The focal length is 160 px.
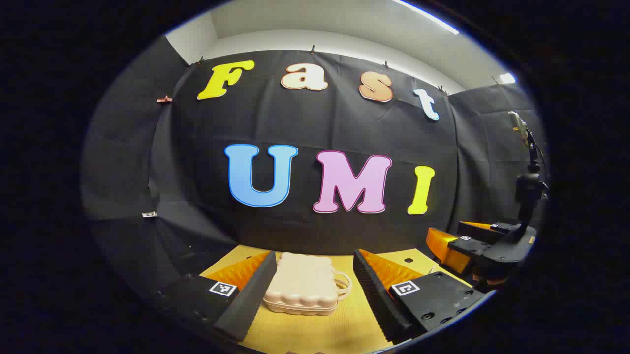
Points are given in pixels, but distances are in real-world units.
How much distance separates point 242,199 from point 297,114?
1.679 ft

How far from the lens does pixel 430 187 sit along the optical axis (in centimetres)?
71.9

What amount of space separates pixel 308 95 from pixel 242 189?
0.607 m

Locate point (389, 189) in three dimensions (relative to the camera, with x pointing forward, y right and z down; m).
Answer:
(0.700, 0.368, 0.052)

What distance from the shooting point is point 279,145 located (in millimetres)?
660

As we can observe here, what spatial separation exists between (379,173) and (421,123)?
477mm

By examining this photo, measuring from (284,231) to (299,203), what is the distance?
18.1cm

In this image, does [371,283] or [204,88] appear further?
[204,88]

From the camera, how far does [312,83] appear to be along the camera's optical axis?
26.76 inches

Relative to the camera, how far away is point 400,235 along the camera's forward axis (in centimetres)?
72.6

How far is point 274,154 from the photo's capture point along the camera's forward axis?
2.154ft

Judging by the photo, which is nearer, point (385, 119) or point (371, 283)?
point (371, 283)

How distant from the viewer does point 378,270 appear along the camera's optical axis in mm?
97

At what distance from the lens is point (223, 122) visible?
0.619m

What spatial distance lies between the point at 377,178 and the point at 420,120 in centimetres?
51.5

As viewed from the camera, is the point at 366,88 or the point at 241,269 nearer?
the point at 241,269

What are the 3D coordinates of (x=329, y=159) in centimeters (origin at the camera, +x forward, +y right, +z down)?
(67.6, 6.9, -10.4)

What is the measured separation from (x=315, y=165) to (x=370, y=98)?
0.525 m

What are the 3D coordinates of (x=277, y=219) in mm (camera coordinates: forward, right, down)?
(701, -170, 207)

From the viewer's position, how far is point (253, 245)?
2.451 ft

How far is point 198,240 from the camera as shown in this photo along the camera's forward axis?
24.29 inches
